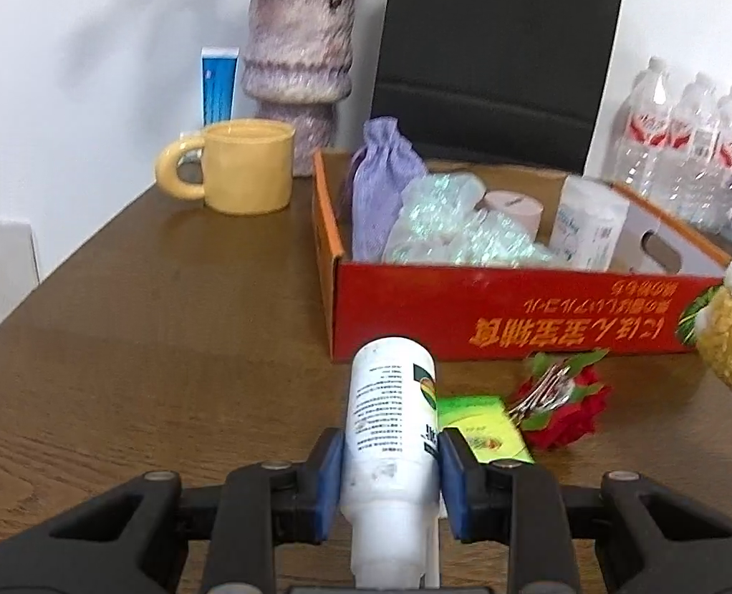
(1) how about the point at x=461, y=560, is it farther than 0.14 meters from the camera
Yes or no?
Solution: yes
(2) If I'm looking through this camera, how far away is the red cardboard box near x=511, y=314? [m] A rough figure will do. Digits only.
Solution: 0.32
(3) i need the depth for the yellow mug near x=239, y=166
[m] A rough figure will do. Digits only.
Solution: 0.49
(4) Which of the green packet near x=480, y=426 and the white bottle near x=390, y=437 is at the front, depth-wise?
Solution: white bottle
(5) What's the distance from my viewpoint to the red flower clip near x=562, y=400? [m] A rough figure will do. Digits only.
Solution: 0.26
